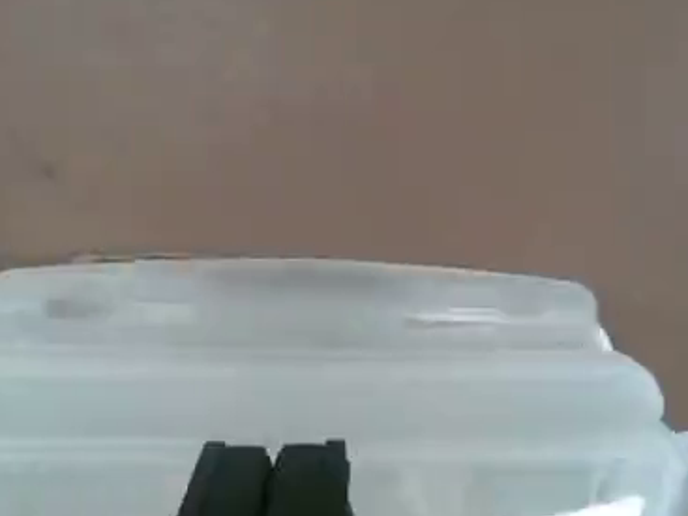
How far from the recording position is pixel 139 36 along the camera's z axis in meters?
0.310

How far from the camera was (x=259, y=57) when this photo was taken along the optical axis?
0.319 metres

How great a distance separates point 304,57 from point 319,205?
67mm

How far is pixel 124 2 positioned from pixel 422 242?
17.0 cm

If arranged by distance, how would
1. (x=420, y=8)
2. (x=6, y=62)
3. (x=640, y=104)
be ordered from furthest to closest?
(x=640, y=104) → (x=420, y=8) → (x=6, y=62)

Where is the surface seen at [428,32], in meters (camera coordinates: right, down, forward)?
(0.038, -0.102, 0.329)

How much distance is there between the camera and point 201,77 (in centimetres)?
31.7

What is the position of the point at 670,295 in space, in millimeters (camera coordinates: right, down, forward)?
(163, 19, 368)

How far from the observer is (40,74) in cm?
30.6

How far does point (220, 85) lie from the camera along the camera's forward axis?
318mm

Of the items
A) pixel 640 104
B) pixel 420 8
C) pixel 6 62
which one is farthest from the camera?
pixel 640 104

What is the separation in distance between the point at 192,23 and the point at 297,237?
105 millimetres

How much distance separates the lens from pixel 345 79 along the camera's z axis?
0.326 metres

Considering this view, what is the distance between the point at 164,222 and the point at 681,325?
261 mm

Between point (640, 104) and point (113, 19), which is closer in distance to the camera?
point (113, 19)

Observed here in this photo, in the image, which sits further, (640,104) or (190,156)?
(640,104)

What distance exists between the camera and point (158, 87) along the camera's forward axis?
0.314 meters

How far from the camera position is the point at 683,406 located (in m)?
0.379

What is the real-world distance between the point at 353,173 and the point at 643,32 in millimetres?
154

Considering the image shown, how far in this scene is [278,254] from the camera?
0.333 m

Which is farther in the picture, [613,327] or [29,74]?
[613,327]

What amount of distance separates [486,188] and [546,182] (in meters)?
0.030

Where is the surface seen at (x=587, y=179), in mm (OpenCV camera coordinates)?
(117, -38, 352)
